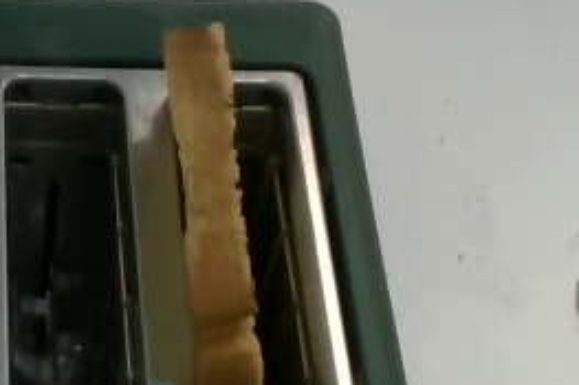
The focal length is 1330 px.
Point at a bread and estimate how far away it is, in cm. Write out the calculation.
Pixel: (197, 53)
Edges: (185, 259), (244, 253)
Size in pixels = √((244 - 185)² + (259 - 253)²) = 59 px
Actual size ≈ 1.3 cm
Depth = focal length · actual size / size in pixels = 1330 · 1.3 / 59 = 29.3 cm
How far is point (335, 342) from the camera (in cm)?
34.0
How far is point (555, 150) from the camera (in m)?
0.591
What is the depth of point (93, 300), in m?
0.434
